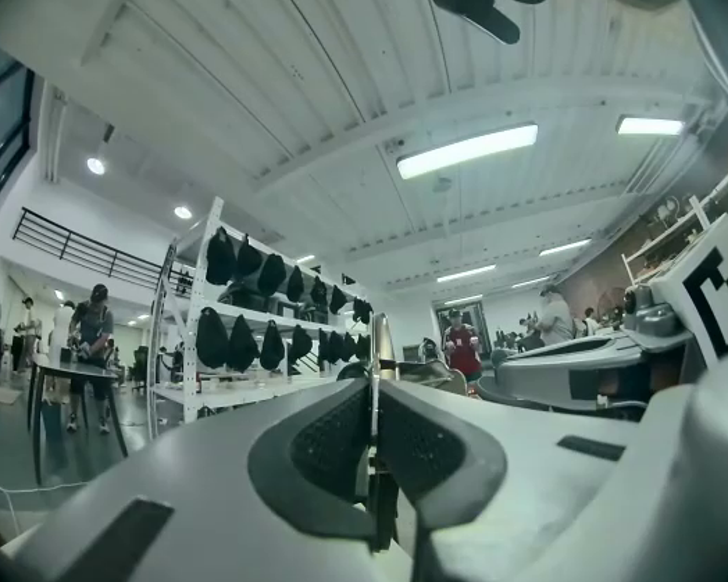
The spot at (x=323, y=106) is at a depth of 127 centimetres.
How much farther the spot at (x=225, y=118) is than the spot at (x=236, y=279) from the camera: 19 centimetres.
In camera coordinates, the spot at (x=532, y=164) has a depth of 183 centimetres.
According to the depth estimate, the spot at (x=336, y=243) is 341 centimetres from the camera.
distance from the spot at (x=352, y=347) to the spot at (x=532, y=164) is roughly 294 centimetres
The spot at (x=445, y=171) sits 202 centimetres from the camera.
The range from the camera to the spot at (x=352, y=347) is 196 centimetres.
